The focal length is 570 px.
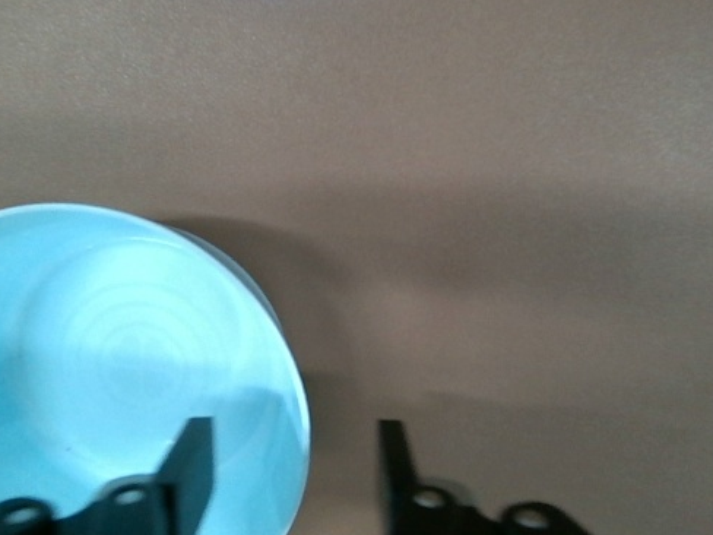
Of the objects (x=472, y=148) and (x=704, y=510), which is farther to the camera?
(x=704, y=510)

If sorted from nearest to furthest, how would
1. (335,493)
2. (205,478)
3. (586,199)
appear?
(205,478) → (586,199) → (335,493)

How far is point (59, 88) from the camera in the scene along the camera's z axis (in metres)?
0.17

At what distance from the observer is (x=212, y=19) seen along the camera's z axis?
161 mm

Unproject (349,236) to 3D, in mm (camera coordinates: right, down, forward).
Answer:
(-2, -10, 175)

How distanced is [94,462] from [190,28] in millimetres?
143

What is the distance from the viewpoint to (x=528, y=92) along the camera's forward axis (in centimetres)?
16.6

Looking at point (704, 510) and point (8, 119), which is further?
point (704, 510)

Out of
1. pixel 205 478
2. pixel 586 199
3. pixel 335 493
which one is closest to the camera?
pixel 205 478

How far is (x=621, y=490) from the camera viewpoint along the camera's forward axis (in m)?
0.19

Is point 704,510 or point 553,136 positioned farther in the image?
point 704,510

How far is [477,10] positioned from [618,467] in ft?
0.50

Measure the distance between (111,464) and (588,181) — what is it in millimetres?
178

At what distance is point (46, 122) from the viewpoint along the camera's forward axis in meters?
0.17

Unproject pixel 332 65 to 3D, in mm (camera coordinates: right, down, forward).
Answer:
(-7, -60, 164)

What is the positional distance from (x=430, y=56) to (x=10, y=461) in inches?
7.02

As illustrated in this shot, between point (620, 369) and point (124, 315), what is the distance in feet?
0.52

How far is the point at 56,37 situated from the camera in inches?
6.39

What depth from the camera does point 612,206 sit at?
6.82 inches

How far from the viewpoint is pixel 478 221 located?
0.571 ft

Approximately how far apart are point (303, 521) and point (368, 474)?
0.03 metres

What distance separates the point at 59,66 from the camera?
0.16 metres

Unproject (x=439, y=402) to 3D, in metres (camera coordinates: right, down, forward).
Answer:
(0.027, 0.044, 0.186)
